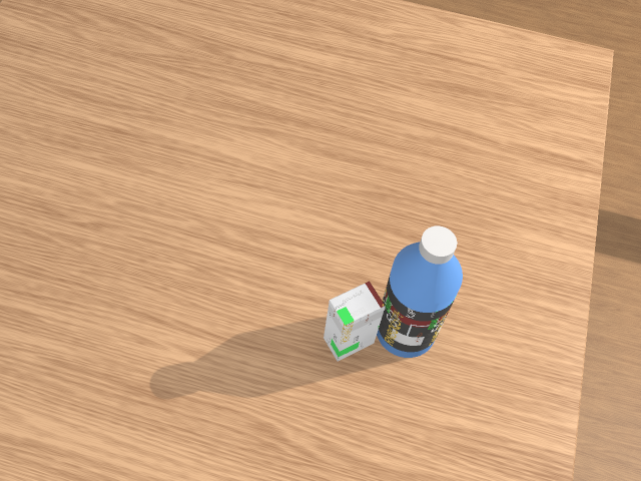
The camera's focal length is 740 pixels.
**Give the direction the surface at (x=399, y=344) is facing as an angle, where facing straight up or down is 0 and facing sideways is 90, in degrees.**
90°.

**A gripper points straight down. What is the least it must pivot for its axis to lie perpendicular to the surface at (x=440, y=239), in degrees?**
0°.

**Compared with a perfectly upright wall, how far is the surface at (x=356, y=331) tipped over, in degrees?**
0°.

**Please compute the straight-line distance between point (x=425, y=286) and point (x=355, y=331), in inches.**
3.8 in.

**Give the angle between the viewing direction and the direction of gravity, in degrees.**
31°.

